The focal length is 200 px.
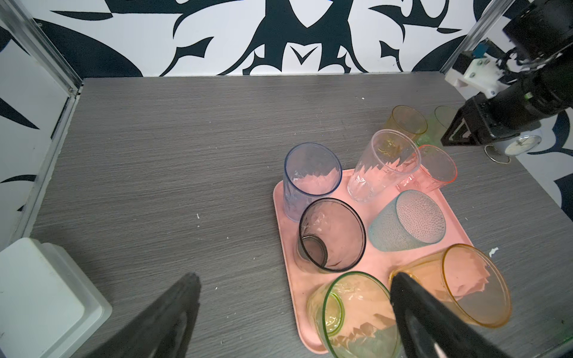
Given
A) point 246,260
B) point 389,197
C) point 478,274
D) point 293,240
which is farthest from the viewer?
point 389,197

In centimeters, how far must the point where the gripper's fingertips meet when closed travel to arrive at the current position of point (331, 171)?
22.7

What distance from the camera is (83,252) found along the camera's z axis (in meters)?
0.313

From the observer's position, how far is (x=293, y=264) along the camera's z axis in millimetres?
346

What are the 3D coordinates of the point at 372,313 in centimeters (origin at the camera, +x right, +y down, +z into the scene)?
(9.6, 16.4, 24.6)

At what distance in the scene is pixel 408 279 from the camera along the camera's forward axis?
0.282ft

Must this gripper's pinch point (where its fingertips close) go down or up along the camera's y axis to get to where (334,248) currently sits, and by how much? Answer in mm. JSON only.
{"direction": "down", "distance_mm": 70}

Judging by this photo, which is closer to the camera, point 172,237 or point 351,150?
point 172,237

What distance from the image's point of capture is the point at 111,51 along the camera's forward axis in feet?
1.585

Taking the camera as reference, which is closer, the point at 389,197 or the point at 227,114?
the point at 389,197

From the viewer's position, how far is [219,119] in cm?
48.3

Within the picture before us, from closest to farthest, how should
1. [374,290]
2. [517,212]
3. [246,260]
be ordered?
[374,290] → [246,260] → [517,212]

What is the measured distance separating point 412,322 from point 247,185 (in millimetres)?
360

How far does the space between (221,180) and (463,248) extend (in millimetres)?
403

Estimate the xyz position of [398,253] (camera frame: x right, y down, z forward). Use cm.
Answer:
(20.2, 14.7, 38.5)

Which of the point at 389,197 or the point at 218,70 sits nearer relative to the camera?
the point at 389,197

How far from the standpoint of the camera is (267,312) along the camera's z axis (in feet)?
1.019

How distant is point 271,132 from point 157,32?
0.352 meters

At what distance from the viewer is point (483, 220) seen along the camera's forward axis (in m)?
0.455

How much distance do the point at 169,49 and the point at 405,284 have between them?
0.653 metres

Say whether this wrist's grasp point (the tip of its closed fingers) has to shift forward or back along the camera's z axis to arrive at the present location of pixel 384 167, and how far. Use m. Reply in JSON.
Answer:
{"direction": "forward", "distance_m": 0.218}

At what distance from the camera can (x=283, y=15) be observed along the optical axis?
0.513 meters

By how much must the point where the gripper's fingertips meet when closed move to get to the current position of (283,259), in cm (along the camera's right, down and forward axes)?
(-1.7, 9.3, 25.6)

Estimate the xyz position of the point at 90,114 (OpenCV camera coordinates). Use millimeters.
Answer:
(-444, -117, 436)

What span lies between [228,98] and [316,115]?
0.769 ft

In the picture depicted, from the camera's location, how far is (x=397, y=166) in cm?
37.2

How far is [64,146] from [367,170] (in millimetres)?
582
